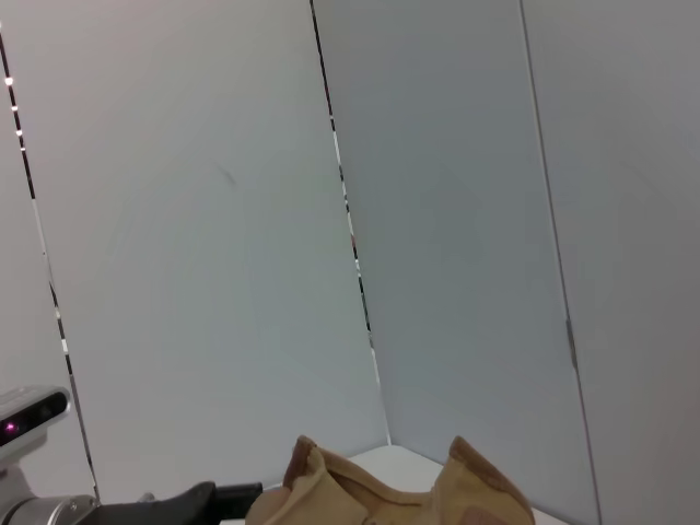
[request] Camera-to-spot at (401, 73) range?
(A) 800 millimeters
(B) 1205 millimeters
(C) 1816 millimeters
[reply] A
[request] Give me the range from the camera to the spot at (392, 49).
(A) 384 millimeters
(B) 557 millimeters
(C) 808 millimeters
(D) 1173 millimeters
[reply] C
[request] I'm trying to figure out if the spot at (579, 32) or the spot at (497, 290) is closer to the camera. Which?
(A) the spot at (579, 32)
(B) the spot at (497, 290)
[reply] A
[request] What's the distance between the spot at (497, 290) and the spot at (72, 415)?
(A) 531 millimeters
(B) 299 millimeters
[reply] A
